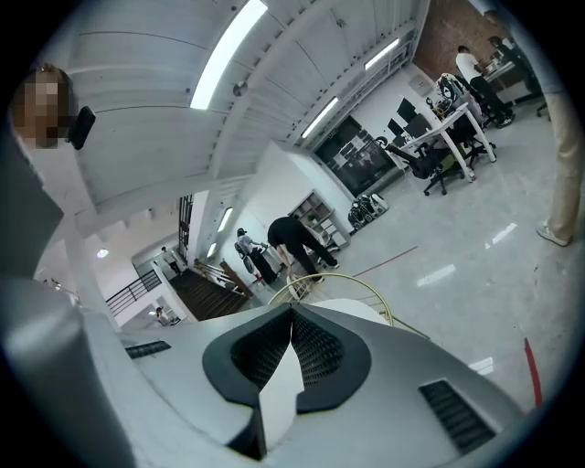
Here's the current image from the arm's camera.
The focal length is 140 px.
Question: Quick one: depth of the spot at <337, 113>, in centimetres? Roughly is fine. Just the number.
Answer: 334

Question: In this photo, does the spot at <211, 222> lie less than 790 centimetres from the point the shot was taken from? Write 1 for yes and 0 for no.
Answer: 1

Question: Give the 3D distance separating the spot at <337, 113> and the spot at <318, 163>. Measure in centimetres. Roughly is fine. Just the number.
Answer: 169

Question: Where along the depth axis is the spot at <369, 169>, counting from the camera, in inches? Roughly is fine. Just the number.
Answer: 160

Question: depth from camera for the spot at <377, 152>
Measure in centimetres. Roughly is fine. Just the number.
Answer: 375

